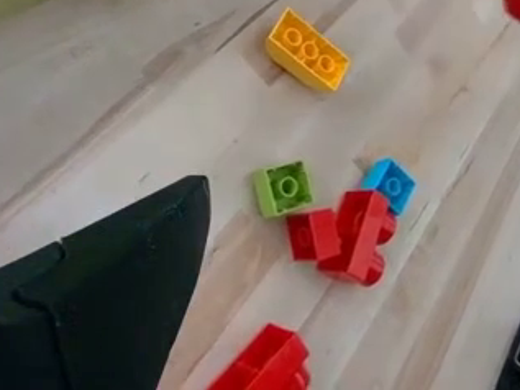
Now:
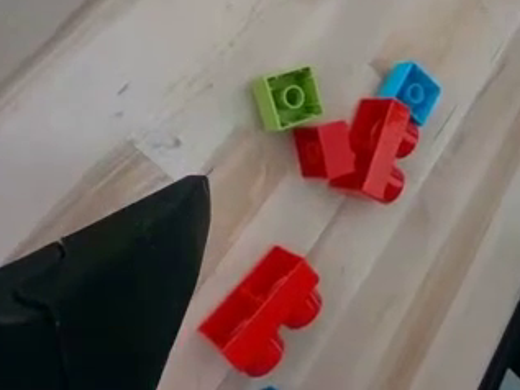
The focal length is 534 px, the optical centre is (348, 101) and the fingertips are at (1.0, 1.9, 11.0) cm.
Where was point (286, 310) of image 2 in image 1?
[280, 382]
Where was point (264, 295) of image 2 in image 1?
[259, 366]
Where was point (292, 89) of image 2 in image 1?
[287, 180]
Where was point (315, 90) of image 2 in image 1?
[307, 182]
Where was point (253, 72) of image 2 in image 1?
[254, 165]
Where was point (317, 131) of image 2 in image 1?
[308, 218]
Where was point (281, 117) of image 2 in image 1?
[277, 204]
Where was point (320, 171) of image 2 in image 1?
[310, 253]
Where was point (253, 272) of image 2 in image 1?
[248, 347]
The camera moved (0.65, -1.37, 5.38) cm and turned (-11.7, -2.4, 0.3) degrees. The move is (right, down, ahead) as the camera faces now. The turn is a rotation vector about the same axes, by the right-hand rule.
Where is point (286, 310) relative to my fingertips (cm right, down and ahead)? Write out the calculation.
Match in image 1: (280, 382)
Lens distortion: small
Without the rotation = (280, 382) rotated by (11.7, 2.4, -0.3) degrees = (308, 254)
Shift in y = 254 − 310 = -56 px
Pixels from centre = 254 − 101 = 153 px
Depth = (focal length × move down − pixels from centre × move ahead) ÷ shift = (534 × (-1.37) − 153 × 5.38) ÷ (-56) = (-731.58 − 823.14) ÷ (-56) = -1554.72 ÷ (-56) = 27.8 cm
Right of the camera = (x − centre x) × depth ÷ focal length = (286 − 348) × 27.8 ÷ 534 = -3.2 cm
Down from the camera = (y − centre y) × depth ÷ focal length = (310 − 101) × 27.8 ÷ 534 = 10.9 cm
From the fingertips = (right, down, depth) − fingertips = (-3.2, 10.9, 27.8) − (1.0, 1.9, 11.0) = (-4.2, 9.0, 16.8) cm
Between the fingers? no
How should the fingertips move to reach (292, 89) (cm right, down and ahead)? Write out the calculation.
Match in image 1: (287, 180)
Lens distortion: small
Without the rotation = (287, 180) rotated by (11.7, 2.4, -0.3) degrees = (310, 71)
Shift in x = 310 − 292 = 18 px
Pixels from centre = 310 − 348 = -38 px
Depth = (focal length × move right − pixels from centre × move ahead) ÷ shift = (534 × 0.65 − (-38) × 5.38) ÷ 18 = (347.1 − (-204.44)) ÷ 18 = 551.54 ÷ 18 = 30.6 cm
Right of the camera = (x − centre x) × depth ÷ focal length = (292 − 348) × 30.6 ÷ 534 = -3.2 cm
Down from the camera = (y − centre y) × depth ÷ focal length = (89 − 101) × 30.6 ÷ 534 = -0.7 cm
From the fingertips = (right, down, depth) − fingertips = (-3.2, -0.7, 30.6) − (1.0, 1.9, 11.0) = (-4.2, -2.6, 19.6) cm
Between the fingers? no
